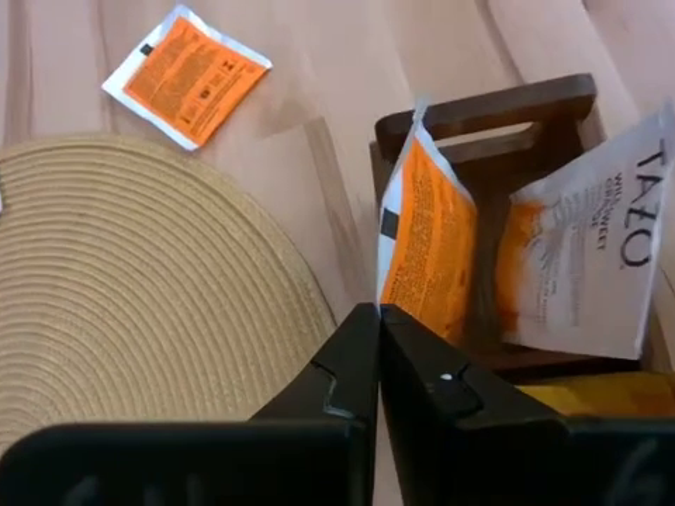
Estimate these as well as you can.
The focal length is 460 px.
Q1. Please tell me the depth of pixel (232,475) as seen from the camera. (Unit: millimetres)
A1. 35

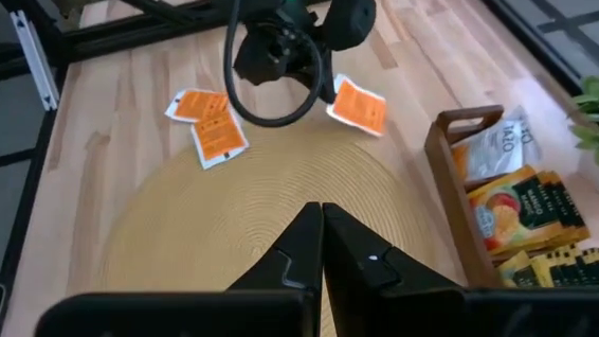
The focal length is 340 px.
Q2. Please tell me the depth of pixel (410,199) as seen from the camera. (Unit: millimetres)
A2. 397

